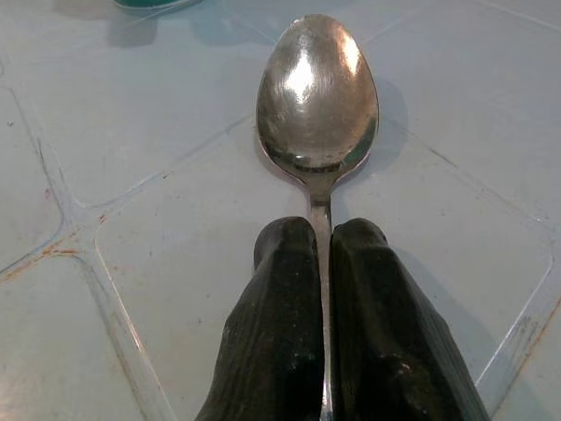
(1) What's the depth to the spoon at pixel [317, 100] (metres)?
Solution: 0.124 metres
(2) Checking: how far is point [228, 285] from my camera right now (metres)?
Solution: 0.106 metres
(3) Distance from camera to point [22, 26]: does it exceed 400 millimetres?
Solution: nope
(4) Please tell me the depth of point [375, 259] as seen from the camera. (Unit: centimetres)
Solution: 7.3 centimetres
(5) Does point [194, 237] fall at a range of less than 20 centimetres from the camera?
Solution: yep
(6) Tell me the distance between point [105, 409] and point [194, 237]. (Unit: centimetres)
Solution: 5.0 centimetres
